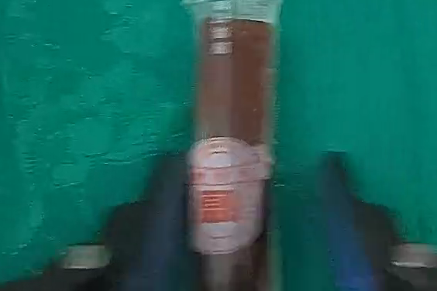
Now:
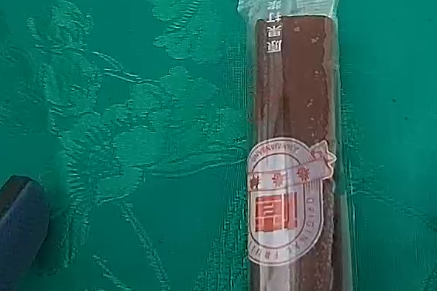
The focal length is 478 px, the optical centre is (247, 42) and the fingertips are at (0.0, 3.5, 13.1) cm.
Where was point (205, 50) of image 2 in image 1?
[151, 45]
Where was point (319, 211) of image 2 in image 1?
[259, 207]
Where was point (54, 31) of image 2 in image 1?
[10, 21]
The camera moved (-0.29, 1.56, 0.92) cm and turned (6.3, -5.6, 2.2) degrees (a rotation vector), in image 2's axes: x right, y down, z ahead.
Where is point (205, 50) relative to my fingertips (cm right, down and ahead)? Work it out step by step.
Match in image 1: (151, 45)
Lens distortion: small
Corrected for the turn = (151, 45) rotated by (-6.3, 5.6, -2.2) degrees = (200, 100)
Parallax in y = 100 - 50 = 50 px
Pixels from centre = 100 - 42 = 58 px
Depth = (focal length · move down - pixels from centre · move ahead) / parallax = (478 · 1.56 - 58 · 0.92) / 50 = (745.68 - 53.36) / 50 = 692.32 / 50 = 13.8 cm
Right of the camera = (x - centre x) · depth / focal length = (205 - 247) · 13.8 / 478 = -1.2 cm
Down from the camera = (y - centre y) · depth / focal length = (50 - 42) · 13.8 / 478 = 0.2 cm
Offset = (right, down, depth) - fingertips = (-1.2, 0.2, 13.8) - (0.0, 3.5, 13.1) = (-1.2, -3.3, 0.7) cm
Between the fingers? no
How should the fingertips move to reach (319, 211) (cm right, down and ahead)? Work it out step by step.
Match in image 1: (259, 207)
Lens distortion: large, but it has little effect on this depth
Corrected for the turn = (259, 207) rotated by (-6.3, 5.6, -2.2) degrees = (315, 269)
Parallax in y = 269 - 211 = 58 px
Pixels from centre = 269 - 42 = 227 px
Depth = (focal length · move down - pixels from centre · move ahead) / parallax = (478 · 1.56 - 227 · 0.92) / 58 = (745.68 - 208.84) / 58 = 536.84 / 58 = 9.3 cm
Right of the camera ≈ 1.5 cm
Down from the camera ≈ 3.4 cm
Offset = (right, down, depth) - fingertips = (1.5, 3.4, 9.3) - (0.0, 3.5, 13.1) = (1.5, -0.1, -3.8) cm
Between the fingers? maybe
